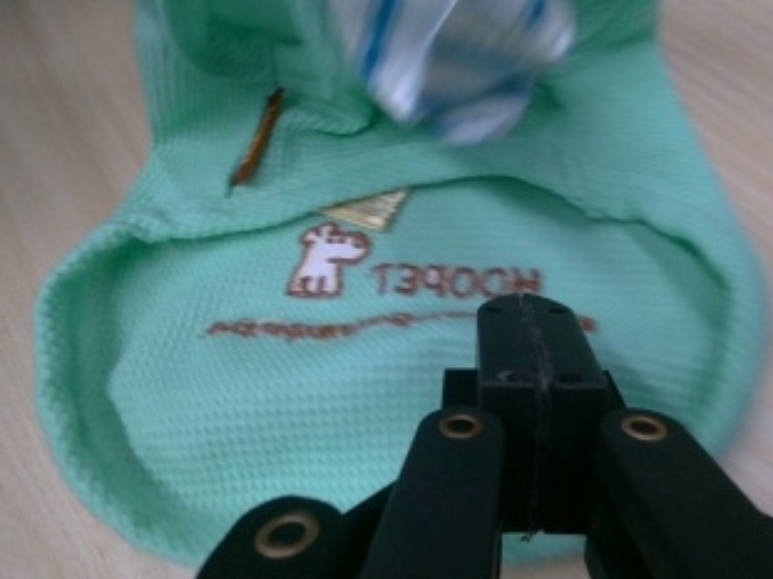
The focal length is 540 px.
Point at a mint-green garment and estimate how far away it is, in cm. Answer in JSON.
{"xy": [413, 346], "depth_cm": 10.8}
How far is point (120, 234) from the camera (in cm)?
14.7
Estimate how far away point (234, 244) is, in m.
0.15
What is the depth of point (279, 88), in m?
0.18
